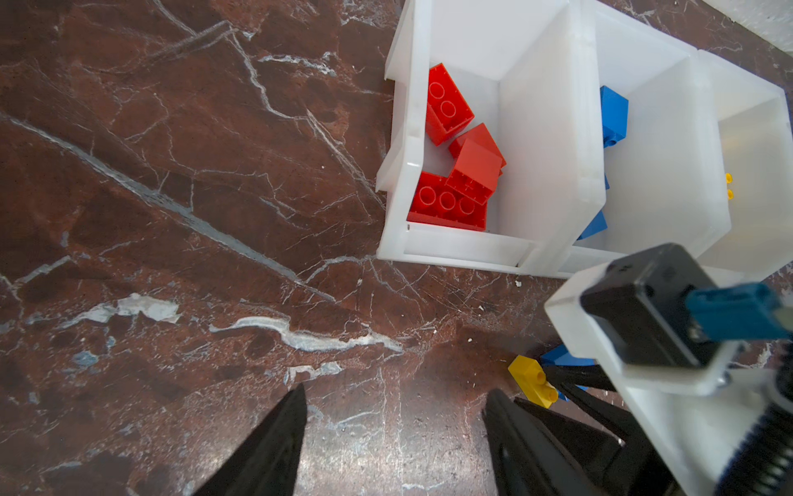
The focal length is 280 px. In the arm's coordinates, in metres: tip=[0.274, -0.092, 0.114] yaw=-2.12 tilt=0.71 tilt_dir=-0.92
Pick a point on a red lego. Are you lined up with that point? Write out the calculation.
Red lego: pixel (450, 114)
Going straight down, the gripper lands at: (349, 352)
Gap right in the image ≈ 0.070 m
Gap up in the image ≈ 0.169 m
Image right, in the arm's axes = (cos(yaw), sin(yaw)) = (cos(-2.12), sin(-2.12)) = (-0.522, -0.853)
Image up, in the arm's axes = (-sin(yaw), cos(yaw)) = (0.853, -0.522)
Move = gap right · image right + gap up · image up = 0.070 · (-0.522, -0.853) + 0.169 · (0.853, -0.522) = (0.108, -0.148) m
Target = tip + move = (0.274, -0.092) + (0.108, -0.148) = (0.382, -0.240) m
Length of the move = √(0.108² + (-0.148)²) = 0.183 m
Lined up (within 0.02 m)? 0.183 ≥ 0.02, so no
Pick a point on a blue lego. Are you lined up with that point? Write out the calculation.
Blue lego: pixel (612, 100)
Going straight down, the gripper lands at: (349, 352)
Gap right in the image ≈ 0.228 m
Gap up in the image ≈ 0.202 m
Image right, in the arm's axes = (cos(yaw), sin(yaw)) = (cos(-2.12), sin(-2.12)) = (-0.522, -0.853)
Image up, in the arm's axes = (-sin(yaw), cos(yaw)) = (0.853, -0.522)
Move = gap right · image right + gap up · image up = 0.228 · (-0.522, -0.853) + 0.202 · (0.853, -0.522) = (0.053, -0.300) m
Target = tip + move = (0.274, -0.092) + (0.053, -0.300) = (0.327, -0.392) m
Length of the move = √(0.053² + (-0.300)²) = 0.305 m
Lined up (within 0.02 m)? 0.305 ≥ 0.02, so no
